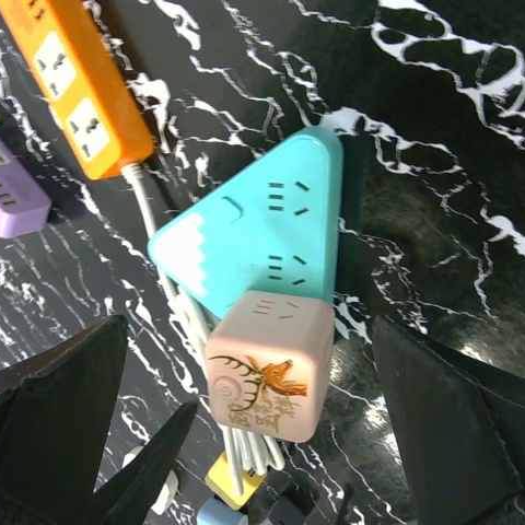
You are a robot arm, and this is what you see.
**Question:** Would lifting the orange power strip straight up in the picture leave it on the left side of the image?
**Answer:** yes

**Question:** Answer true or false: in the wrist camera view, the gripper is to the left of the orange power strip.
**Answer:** false

